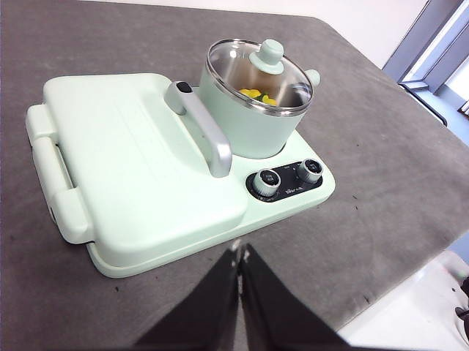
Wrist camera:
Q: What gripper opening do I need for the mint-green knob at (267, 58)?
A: 4.4 cm
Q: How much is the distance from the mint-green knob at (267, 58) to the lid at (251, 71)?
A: 3.5 cm
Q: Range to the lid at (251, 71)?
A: 45.5 cm
